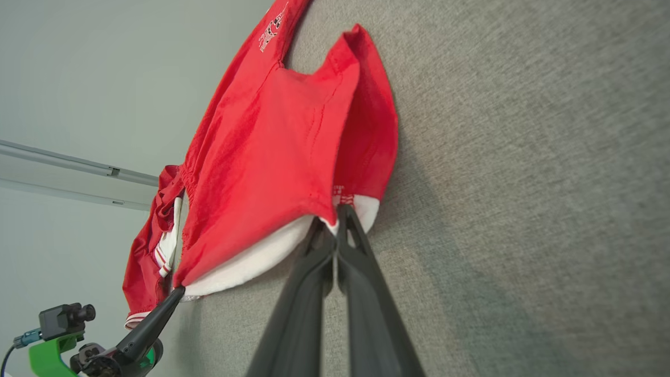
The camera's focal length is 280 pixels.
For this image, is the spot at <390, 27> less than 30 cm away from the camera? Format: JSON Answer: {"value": true}
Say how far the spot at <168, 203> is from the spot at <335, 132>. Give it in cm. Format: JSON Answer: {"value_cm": 40.0}
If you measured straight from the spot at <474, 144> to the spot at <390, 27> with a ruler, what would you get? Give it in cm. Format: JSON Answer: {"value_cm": 8.3}
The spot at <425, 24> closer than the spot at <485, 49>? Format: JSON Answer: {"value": false}
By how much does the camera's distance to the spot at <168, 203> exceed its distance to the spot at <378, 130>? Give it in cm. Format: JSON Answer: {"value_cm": 29.3}
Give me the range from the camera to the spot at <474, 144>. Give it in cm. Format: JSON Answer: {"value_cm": 10.8}
